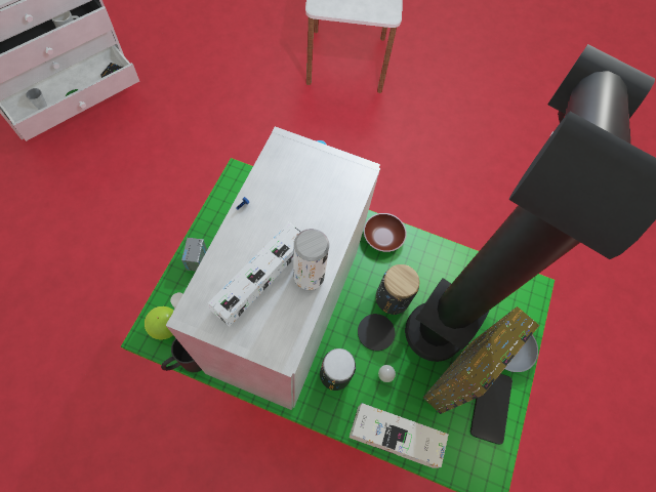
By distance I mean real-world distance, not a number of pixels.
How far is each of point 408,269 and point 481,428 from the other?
0.403 m

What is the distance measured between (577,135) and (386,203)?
193.6 cm

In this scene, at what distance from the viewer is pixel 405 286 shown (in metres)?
1.178

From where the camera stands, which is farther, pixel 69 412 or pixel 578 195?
pixel 69 412

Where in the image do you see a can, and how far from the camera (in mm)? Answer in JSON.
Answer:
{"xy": [311, 258], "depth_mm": 742}

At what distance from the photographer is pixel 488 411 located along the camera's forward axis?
1.192 m

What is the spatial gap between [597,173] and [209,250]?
0.611 meters

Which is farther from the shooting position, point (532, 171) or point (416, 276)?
point (416, 276)

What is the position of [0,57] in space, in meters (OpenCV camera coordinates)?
(-1.299, -0.746, 2.023)

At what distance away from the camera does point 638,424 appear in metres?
2.072

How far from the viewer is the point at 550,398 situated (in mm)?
2095

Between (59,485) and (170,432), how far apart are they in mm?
416

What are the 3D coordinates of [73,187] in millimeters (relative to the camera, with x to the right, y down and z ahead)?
(-1181, -273, 2365)

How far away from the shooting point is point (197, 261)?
1.243 metres

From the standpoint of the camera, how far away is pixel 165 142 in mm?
2497

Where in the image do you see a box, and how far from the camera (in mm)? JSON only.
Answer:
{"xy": [255, 276], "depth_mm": 823}

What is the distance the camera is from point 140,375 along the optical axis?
79.98 inches

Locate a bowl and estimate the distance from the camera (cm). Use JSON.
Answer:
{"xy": [384, 232], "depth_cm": 137.6}

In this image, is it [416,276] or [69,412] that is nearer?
[416,276]

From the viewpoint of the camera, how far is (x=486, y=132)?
104.16 inches
